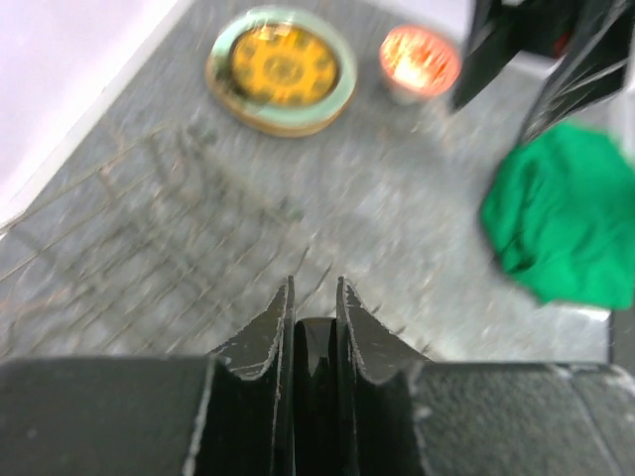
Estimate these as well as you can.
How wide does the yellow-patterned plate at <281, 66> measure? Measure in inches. roughly 7.7 in
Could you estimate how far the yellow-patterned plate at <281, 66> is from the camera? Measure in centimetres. I'd say 53.3 cm.
